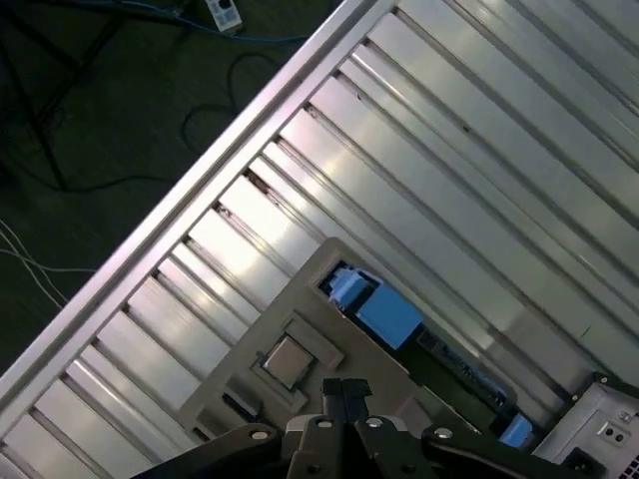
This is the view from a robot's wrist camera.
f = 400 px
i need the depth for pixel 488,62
about 358 mm

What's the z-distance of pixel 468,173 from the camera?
about 355 mm

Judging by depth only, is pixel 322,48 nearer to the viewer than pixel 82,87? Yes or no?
yes

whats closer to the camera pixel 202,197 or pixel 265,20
pixel 202,197

